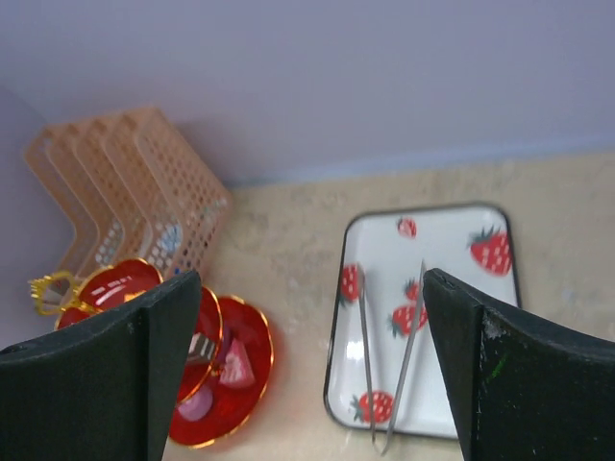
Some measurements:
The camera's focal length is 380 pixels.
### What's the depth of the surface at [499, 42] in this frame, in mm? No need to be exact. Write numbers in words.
five hundred nineteen millimetres

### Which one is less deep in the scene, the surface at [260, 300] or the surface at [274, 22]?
the surface at [274, 22]

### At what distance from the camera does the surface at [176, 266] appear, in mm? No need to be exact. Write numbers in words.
six hundred ninety-four millimetres

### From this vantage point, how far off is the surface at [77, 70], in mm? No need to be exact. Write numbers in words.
seven hundred ten millimetres

